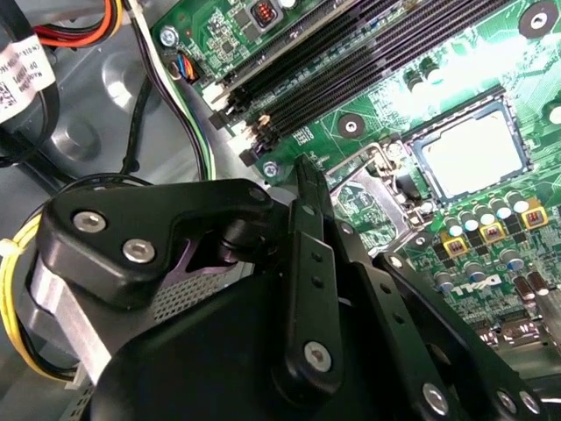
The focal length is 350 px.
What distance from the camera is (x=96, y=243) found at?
69 millimetres

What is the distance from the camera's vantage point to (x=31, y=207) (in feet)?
0.678

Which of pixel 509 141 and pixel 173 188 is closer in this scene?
pixel 173 188

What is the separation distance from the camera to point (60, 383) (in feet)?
0.520

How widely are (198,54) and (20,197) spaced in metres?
0.145

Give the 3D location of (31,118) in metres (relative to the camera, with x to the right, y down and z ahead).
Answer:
(-0.129, -0.047, 0.179)

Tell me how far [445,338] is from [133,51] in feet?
0.552

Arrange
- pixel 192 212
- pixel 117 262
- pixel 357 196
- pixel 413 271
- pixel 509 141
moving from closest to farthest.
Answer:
pixel 117 262, pixel 192 212, pixel 413 271, pixel 509 141, pixel 357 196

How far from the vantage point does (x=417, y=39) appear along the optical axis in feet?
0.415

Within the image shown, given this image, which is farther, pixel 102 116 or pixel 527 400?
pixel 102 116

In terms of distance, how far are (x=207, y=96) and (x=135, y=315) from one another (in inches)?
4.34

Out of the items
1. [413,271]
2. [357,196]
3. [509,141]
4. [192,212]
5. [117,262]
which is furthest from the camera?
[357,196]

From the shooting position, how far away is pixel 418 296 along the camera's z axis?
0.105 meters

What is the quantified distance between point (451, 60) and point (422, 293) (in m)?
0.091

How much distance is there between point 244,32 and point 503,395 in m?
0.143

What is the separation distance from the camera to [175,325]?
0.065 metres

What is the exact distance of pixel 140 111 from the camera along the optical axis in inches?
6.75

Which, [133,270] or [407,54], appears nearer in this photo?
[133,270]

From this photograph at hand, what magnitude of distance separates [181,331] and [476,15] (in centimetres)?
13.7

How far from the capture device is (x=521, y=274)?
18.8 centimetres

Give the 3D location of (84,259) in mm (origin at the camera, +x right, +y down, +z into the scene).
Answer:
(-38, 10, 67)

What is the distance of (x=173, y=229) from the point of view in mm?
83

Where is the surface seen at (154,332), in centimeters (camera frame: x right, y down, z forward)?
(-2.3, 2.3, 6.3)
